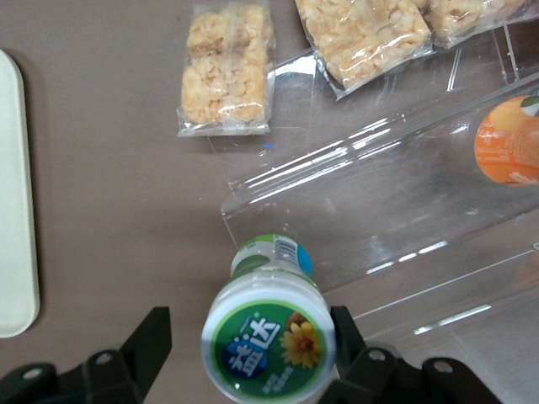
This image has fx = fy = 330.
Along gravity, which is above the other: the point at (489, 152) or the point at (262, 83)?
the point at (489, 152)
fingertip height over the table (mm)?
around 142 millimetres
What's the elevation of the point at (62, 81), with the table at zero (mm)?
around 0 millimetres
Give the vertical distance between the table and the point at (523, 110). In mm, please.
around 115 millimetres
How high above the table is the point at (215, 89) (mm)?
around 53 millimetres
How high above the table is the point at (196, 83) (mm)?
around 50 millimetres
